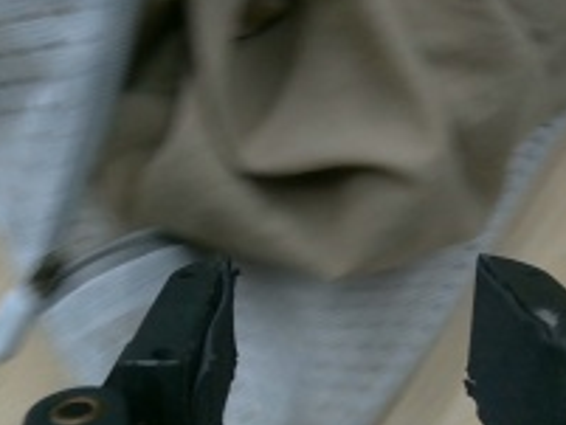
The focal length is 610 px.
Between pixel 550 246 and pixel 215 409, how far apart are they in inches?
5.12

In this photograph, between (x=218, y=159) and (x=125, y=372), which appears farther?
(x=218, y=159)

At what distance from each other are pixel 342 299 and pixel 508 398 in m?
0.088

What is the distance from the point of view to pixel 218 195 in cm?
11.5

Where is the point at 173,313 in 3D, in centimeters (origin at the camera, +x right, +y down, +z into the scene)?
(-1.4, 1.3, 8.0)

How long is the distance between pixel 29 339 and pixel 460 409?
0.387ft

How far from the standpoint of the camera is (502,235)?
17.8cm

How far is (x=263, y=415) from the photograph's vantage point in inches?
5.75

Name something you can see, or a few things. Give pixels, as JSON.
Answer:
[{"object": "garment", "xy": [373, 94]}]

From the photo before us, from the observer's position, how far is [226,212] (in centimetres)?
11.7

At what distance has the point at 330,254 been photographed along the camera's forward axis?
119 millimetres

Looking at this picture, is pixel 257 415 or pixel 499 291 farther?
pixel 257 415

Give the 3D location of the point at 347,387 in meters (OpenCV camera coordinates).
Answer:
(0.017, 0.045, 0.152)

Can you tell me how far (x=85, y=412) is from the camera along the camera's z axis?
0.217 feet

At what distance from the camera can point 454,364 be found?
15.7cm

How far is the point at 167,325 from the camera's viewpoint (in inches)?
3.04

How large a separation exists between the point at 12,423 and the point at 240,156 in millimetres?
99

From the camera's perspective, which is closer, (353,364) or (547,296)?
(547,296)
